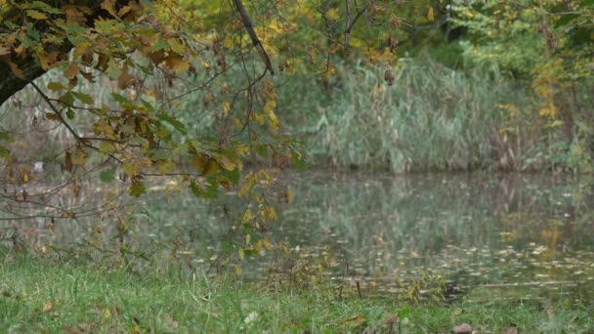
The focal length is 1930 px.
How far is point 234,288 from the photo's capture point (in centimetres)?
1164

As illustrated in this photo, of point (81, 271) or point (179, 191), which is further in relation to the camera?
point (179, 191)

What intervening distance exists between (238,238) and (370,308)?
12400 mm

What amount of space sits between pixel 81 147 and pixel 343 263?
8.87 meters

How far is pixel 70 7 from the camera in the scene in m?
9.50

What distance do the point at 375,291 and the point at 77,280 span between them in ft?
24.1

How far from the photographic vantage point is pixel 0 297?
883cm

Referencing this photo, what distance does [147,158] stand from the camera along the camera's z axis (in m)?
10.1

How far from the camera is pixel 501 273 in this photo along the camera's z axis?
1846 cm

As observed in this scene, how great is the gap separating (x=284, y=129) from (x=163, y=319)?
3235cm

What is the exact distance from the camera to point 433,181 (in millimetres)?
35883

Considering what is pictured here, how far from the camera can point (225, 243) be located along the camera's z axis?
507 inches

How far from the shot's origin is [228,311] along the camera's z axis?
352 inches

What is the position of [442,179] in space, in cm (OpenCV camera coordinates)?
(272, 23, 3629)

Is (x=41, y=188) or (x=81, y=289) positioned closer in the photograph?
(x=81, y=289)

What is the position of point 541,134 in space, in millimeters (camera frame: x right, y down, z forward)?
(4690, -627, 37040)

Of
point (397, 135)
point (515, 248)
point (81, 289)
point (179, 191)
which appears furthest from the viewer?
point (397, 135)

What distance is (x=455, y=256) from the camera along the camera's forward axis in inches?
820

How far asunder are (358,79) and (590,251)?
19.9 metres

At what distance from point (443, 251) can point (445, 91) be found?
17504 millimetres

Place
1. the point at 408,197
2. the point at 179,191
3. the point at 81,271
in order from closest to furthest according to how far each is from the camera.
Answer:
1. the point at 81,271
2. the point at 179,191
3. the point at 408,197

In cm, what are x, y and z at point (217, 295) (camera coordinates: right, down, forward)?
(-41, 67, 1001)
